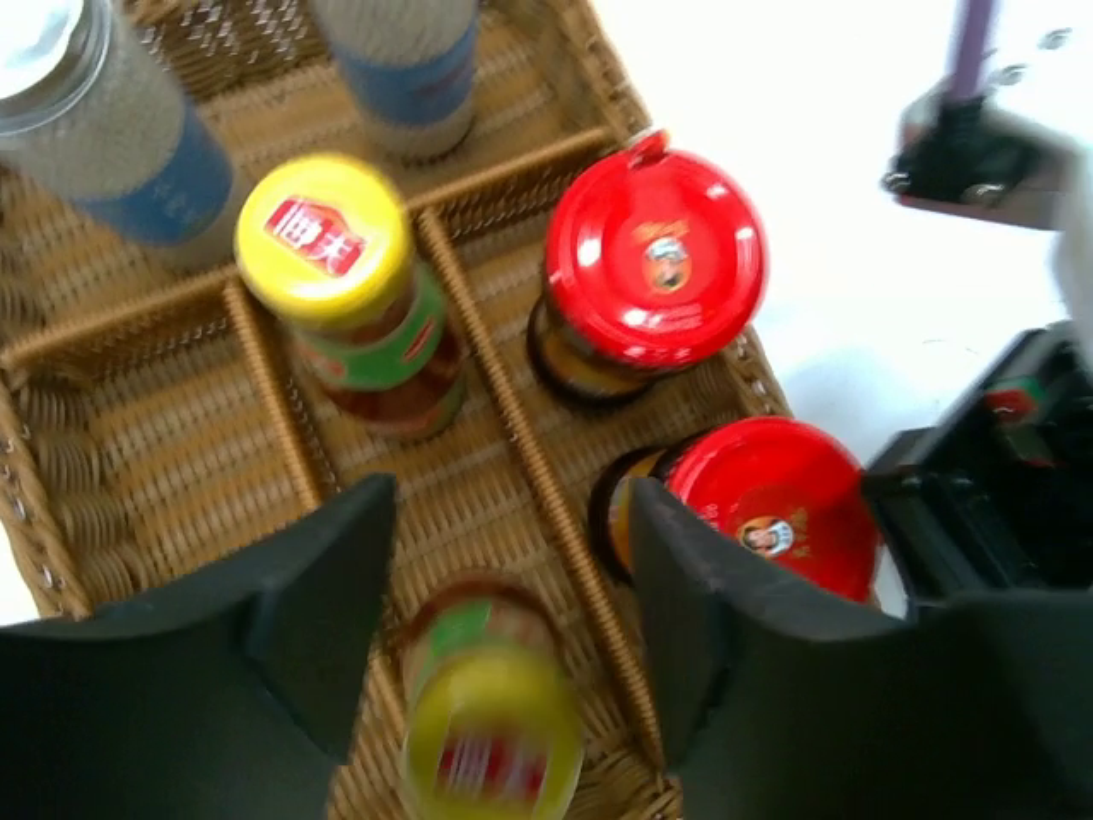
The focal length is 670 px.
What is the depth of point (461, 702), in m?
0.146
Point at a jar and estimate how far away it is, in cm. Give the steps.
Position in the image: (654, 263)
Edges: (581, 175), (685, 367)
Span in the image = sqrt((685 - 581)^2 + (367 - 175)^2) = 218 px
Real span: about 6.3 cm
Distance = focal length * real span / span in the image = 670 * 6.3 / 218 = 19.4 cm
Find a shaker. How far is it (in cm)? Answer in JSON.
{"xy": [99, 127], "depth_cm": 19.3}
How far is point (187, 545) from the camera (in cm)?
29.8
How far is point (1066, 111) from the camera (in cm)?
12.5
